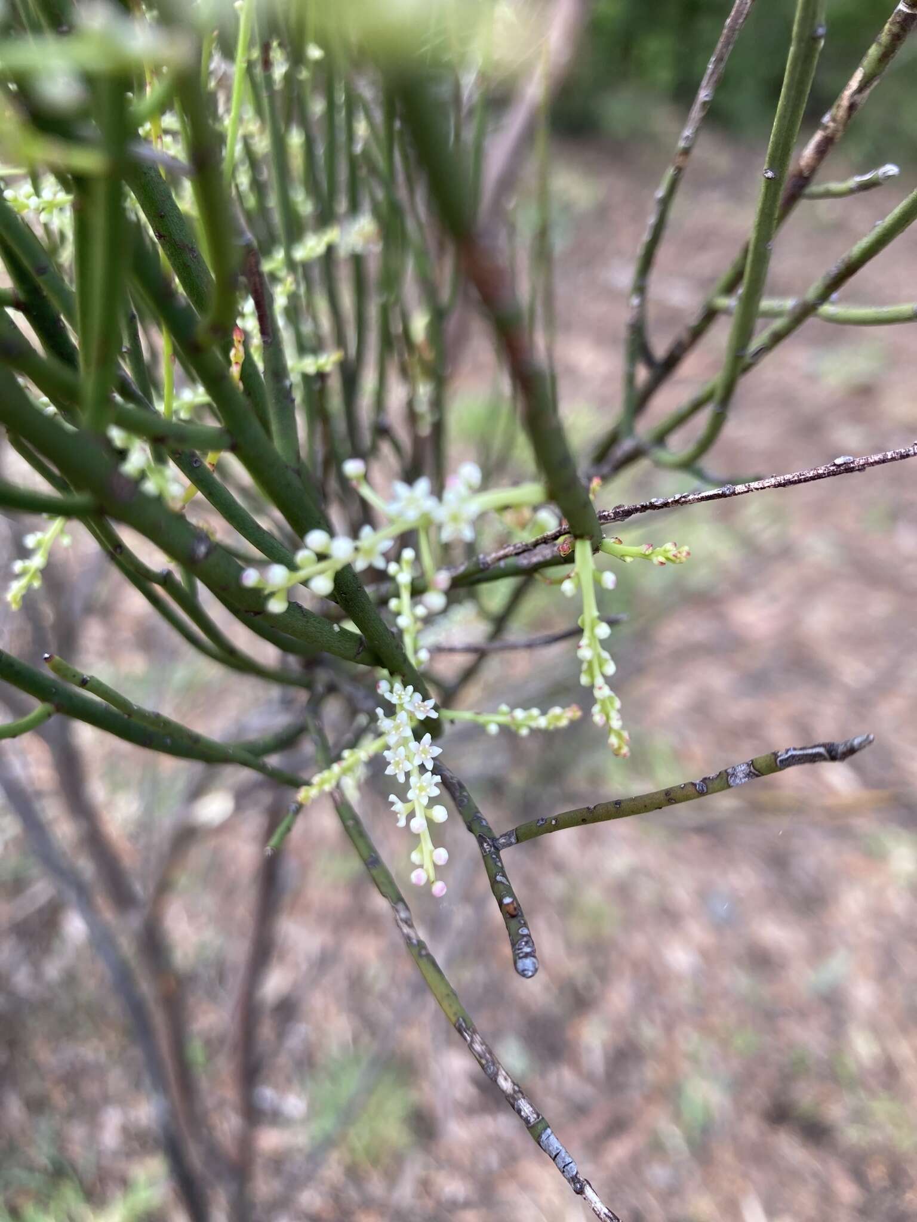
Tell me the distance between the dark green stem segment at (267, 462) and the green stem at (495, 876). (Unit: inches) The actual distance between the dark green stem segment at (267, 462) and the green stem at (495, 876) is close to 2.5 inches.
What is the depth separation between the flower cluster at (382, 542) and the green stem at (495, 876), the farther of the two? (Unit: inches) Seen from the camera, the green stem at (495, 876) lies further off than the flower cluster at (382, 542) by about 1.1 inches.
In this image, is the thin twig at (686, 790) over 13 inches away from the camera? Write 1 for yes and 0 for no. 0
